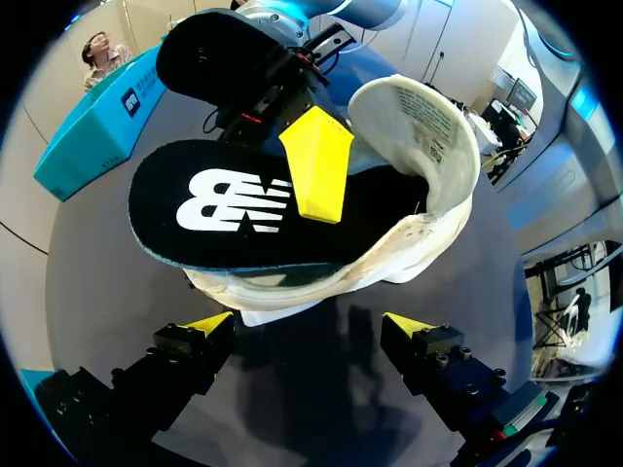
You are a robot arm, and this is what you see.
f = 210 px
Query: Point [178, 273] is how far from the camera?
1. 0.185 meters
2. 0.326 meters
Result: 1. 0.185 meters
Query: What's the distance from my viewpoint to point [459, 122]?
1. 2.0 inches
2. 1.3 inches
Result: 1. 2.0 inches
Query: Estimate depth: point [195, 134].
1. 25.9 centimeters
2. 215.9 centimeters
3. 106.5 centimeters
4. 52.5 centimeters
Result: 1. 25.9 centimeters
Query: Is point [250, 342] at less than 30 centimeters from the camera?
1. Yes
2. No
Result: 1. Yes
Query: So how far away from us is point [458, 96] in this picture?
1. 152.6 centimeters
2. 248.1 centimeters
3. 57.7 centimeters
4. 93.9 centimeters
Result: 1. 152.6 centimeters
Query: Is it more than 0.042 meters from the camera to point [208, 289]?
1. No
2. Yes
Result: 2. Yes
